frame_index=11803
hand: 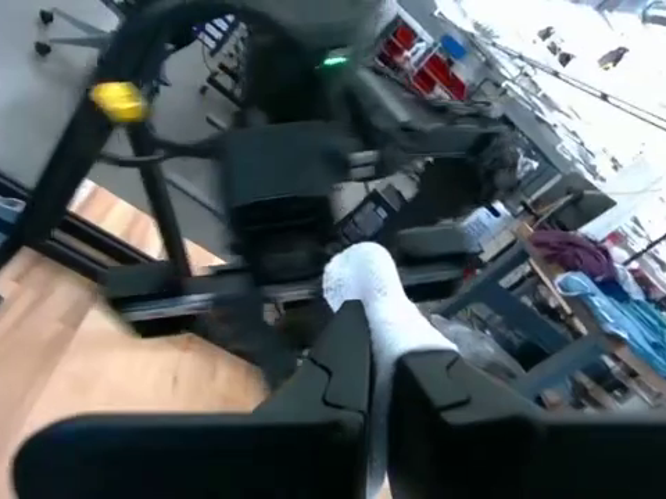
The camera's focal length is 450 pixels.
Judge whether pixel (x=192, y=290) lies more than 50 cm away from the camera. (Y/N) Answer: N
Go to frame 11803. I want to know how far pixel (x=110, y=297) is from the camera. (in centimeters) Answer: 21.1 cm or so.
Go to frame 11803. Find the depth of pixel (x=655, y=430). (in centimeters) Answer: Close to 3.5 cm.
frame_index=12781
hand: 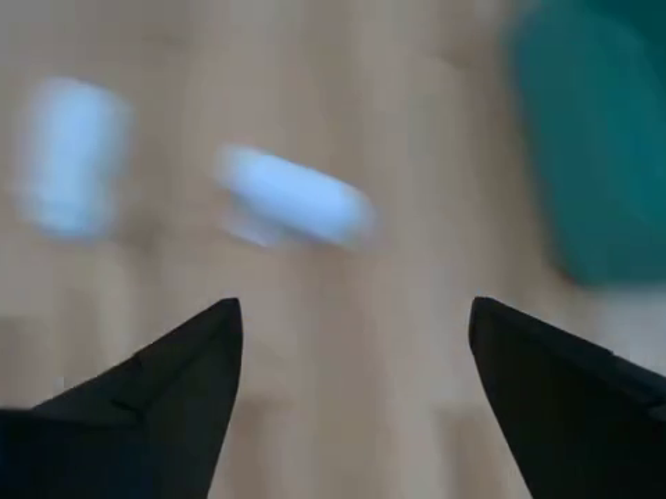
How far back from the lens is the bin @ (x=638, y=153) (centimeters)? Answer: 38.6 cm.
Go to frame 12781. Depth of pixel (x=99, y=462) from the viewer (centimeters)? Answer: About 4.6 cm from the camera.
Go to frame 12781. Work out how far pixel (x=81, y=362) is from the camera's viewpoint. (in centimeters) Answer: Looks like 21.8 cm.
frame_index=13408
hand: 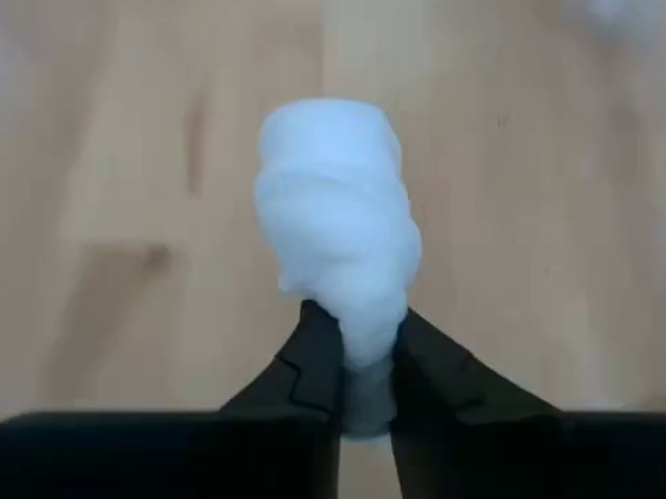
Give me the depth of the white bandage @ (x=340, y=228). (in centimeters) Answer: It's about 9.7 cm away.
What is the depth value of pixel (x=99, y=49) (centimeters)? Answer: That's 17.1 cm.
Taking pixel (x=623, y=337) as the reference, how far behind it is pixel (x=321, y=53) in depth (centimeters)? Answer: That's about 3.7 cm.
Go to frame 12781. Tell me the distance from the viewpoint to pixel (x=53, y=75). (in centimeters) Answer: Approximately 24.4 cm.
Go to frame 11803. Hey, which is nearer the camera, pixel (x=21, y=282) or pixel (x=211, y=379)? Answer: That's pixel (x=21, y=282).
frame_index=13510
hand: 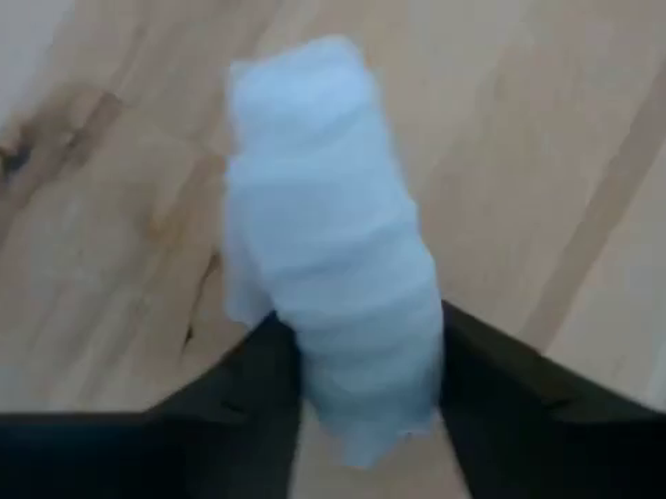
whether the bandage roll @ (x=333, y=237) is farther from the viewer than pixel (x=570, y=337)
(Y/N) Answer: N
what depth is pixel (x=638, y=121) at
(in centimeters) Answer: Depth: 12.1 cm.
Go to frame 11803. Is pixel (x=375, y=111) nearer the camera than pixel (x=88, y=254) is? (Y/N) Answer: Y
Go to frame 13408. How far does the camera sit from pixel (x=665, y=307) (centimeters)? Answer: That's 14.4 cm.
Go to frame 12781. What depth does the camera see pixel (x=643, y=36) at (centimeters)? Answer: 40.1 cm or so.
